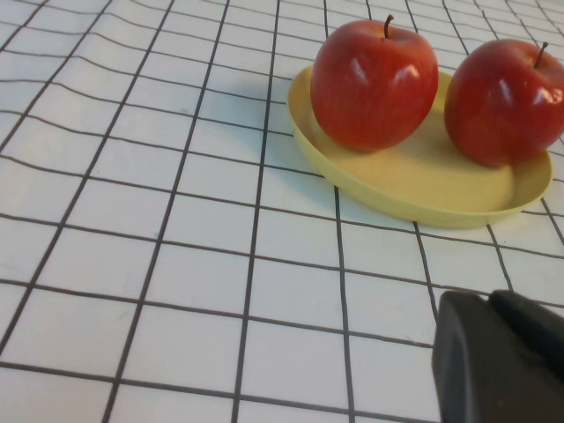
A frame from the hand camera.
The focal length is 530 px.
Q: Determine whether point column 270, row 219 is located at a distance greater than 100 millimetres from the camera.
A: yep
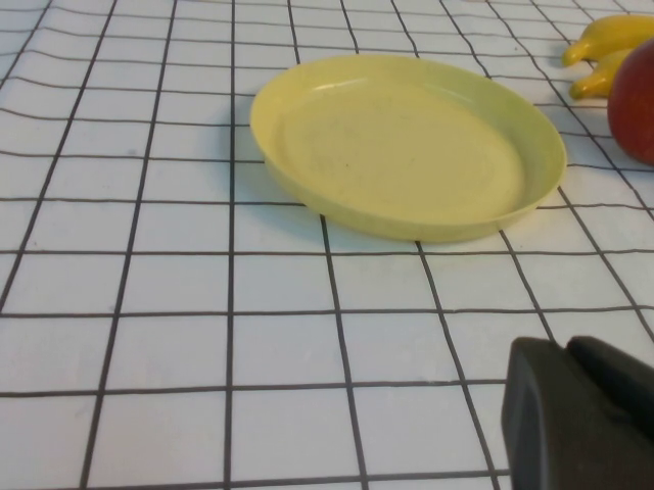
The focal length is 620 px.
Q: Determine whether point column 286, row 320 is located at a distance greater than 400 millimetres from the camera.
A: nope
